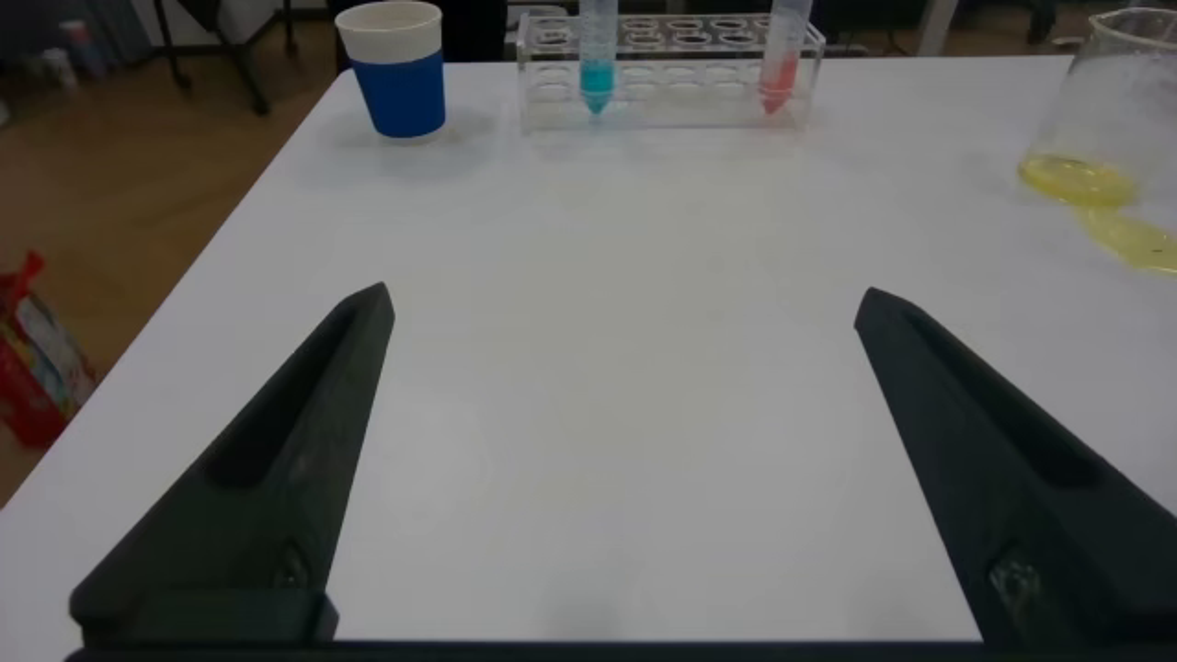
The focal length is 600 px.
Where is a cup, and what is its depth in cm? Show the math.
Pixel: (390, 30)
Opposite edges: (356, 73), (442, 69)
Size in the image = sqrt((442 - 356)^2 + (73 - 69)^2) = 86 px
Real size: about 6.3 cm
Distance from the camera = focal length * real size / size in the image = 600 * 6.3 / 86 = 44.0 cm
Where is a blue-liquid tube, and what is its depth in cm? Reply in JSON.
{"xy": [594, 28], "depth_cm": 44.5}
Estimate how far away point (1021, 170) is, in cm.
43.6
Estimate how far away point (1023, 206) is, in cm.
41.2
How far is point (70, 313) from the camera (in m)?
1.444
